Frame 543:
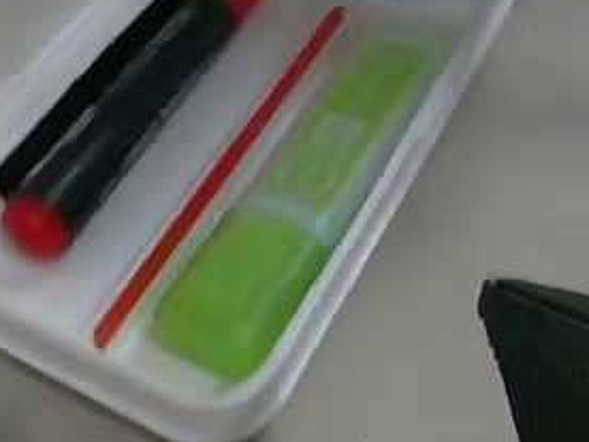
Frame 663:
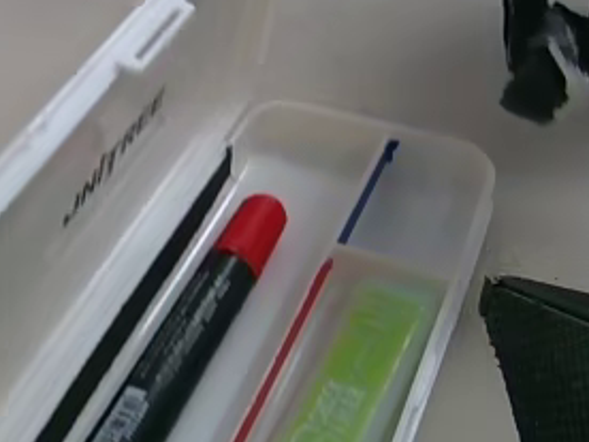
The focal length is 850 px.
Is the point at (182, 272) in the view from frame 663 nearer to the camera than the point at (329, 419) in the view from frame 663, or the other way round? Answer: the point at (329, 419) in the view from frame 663
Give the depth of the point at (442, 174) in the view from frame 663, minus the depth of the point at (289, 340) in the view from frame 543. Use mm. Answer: 130 mm
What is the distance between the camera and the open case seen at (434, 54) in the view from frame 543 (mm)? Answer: 236 mm
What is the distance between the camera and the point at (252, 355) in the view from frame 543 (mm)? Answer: 173 mm
